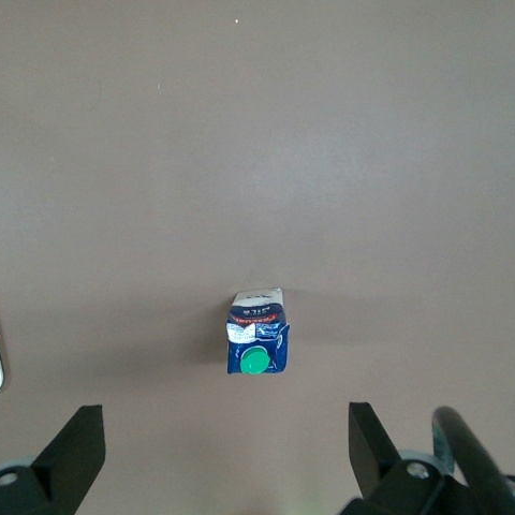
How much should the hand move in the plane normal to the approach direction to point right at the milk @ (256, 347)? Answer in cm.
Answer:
right: 1.8, down: 8.5
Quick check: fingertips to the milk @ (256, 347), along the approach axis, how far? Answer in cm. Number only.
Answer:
32.9
